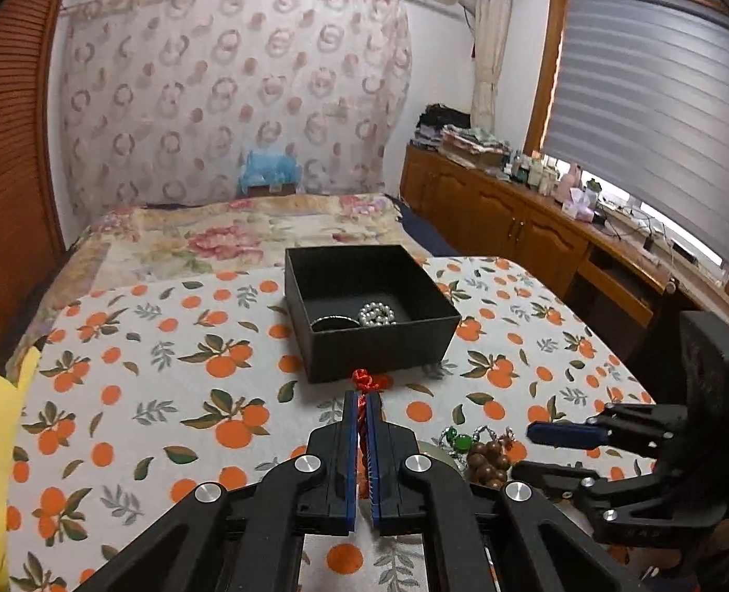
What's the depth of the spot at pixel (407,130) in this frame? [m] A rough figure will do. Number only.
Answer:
2.13
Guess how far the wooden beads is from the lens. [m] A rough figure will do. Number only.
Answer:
0.18
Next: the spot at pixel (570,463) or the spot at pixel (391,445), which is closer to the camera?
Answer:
spot at pixel (391,445)
